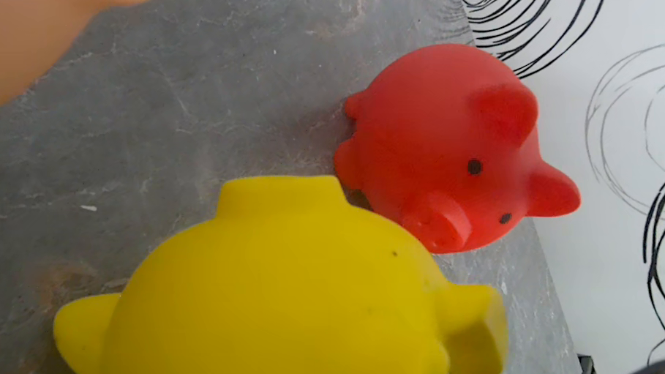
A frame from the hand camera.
Query: If the yellow piggy bank located at (x=288, y=340) slides right in the image, does the sideways gap between it and the red piggy bank located at (x=444, y=164) get smaller?
Result: yes
Query: If a cover slid in from the right edge of the image, would the yellow piggy bank located at (x=288, y=340) be hidden after or before the red piggy bank located at (x=444, y=164)?
Result: after
Query: Measuring distance in pixels from the image's bottom edge, which of the yellow piggy bank located at (x=288, y=340) or the red piggy bank located at (x=444, y=164) is closer?
Result: the yellow piggy bank
